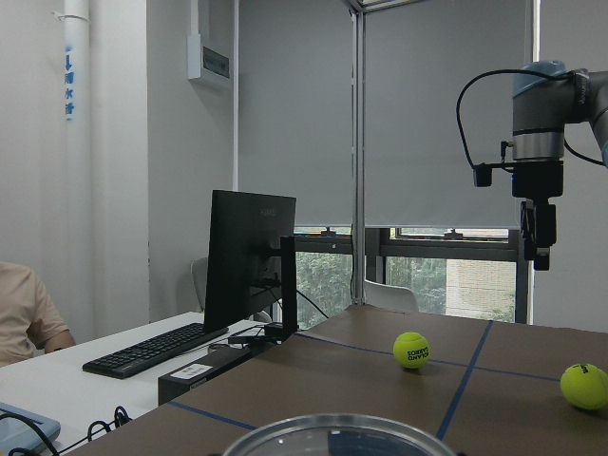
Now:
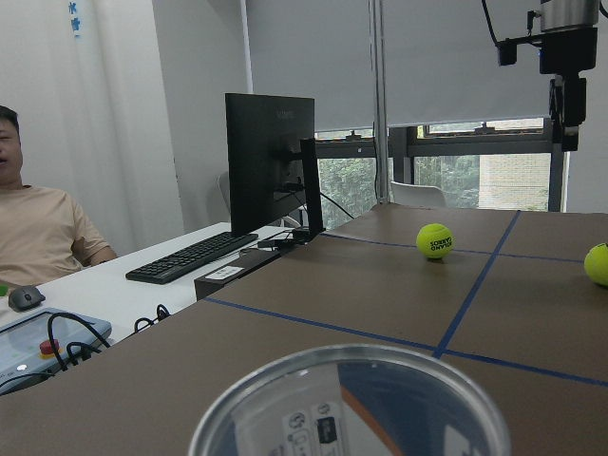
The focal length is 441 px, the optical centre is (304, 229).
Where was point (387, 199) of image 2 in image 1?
[362, 300]
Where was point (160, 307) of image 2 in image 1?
[118, 409]
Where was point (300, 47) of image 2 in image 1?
[283, 147]
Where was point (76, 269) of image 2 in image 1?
[29, 354]
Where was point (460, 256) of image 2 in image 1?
[436, 368]
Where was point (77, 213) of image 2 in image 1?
[39, 292]
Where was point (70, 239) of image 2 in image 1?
[27, 322]
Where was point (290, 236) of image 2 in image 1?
[261, 332]
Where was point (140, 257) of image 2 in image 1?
[100, 347]
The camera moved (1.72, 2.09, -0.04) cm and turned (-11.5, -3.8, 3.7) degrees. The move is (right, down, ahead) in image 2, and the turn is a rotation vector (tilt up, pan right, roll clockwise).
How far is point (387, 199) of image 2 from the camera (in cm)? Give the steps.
Match in image 1: (362, 300)
Lens distortion: small
Without the rotation = (362, 300) rotated by (11.5, 3.8, -3.7) degrees = (393, 206)
Disparity in y = 206 - 199 = 7 px, too small to triangulate
Depth: about 136.6 cm
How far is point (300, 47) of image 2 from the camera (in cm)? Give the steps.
Match in image 1: (283, 147)
Lens distortion: small
Without the rotation = (283, 147) rotated by (11.5, 3.8, -3.7) degrees = (303, 51)
Disparity in y = 51 - 47 = 4 px, too small to triangulate
Depth: about 225.2 cm
